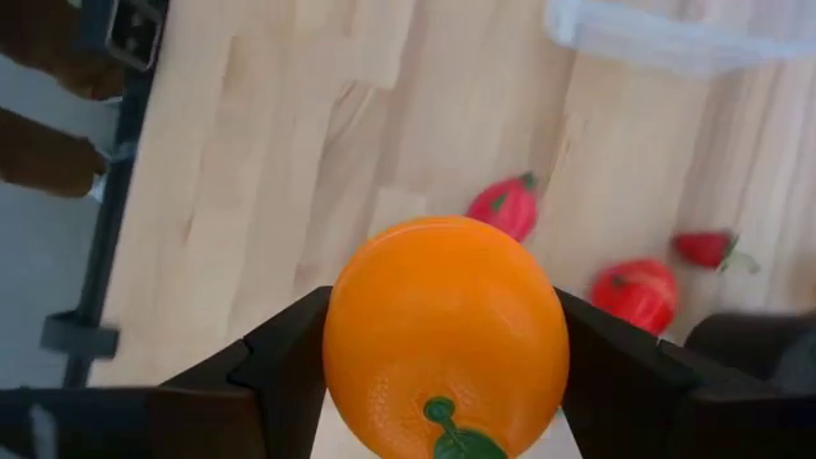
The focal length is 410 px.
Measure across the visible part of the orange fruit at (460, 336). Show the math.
Real size ~ 4.8 cm
Edge pixels: (324, 339), (566, 335)
Size in pixels = sqrt((566 - 324)**2 + (339 - 335)**2) = 242 px
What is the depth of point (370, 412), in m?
0.075
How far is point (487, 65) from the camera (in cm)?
33.8
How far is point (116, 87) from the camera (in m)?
0.327
